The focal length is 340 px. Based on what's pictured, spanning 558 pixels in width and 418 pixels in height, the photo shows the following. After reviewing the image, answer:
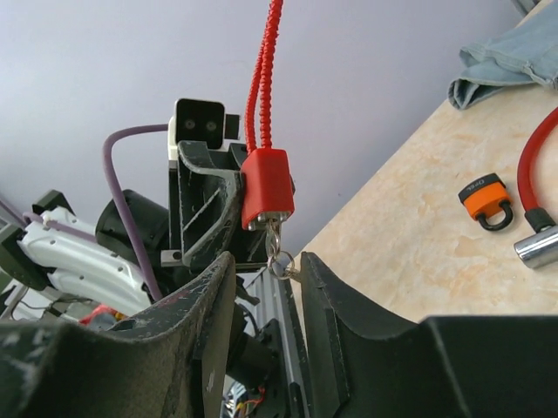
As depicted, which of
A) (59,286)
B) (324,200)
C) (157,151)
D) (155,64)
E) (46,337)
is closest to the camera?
(46,337)

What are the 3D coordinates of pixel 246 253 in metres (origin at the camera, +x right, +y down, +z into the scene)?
(-0.021, 0.027, 0.221)

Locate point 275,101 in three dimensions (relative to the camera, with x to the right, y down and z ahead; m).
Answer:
(-0.008, -0.219, 0.677)

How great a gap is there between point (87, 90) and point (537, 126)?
72.2 centimetres

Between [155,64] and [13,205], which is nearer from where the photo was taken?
[155,64]

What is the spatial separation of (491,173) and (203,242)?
14.98 inches

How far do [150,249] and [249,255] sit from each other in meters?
0.130

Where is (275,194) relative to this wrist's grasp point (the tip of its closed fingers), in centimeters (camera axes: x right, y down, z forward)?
(0.2, -2.8, 0.2)

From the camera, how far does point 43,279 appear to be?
1.446ft

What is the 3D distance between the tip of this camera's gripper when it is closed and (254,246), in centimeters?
6.4

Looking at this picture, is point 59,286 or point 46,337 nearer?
point 46,337

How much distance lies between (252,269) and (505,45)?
51.1cm

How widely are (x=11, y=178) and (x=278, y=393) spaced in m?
0.660

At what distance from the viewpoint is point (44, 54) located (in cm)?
61.3

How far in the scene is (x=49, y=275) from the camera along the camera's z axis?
0.436 metres

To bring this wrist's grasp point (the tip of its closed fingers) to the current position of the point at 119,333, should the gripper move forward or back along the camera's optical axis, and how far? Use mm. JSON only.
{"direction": "back", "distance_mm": 86}

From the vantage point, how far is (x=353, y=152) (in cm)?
72.1

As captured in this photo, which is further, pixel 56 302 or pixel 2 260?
pixel 56 302

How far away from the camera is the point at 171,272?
32.5 centimetres

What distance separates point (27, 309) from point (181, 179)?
0.799m

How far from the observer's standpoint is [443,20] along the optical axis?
25.82 inches

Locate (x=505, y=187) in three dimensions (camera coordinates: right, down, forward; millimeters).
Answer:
(249, -27, 372)

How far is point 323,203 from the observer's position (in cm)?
75.2

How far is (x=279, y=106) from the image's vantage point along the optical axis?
681 mm

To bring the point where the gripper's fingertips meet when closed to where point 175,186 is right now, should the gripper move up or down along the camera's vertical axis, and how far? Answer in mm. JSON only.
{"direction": "up", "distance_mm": 39}

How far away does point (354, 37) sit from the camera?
0.653 m

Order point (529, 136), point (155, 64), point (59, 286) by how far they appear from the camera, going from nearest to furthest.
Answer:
1. point (529, 136)
2. point (59, 286)
3. point (155, 64)
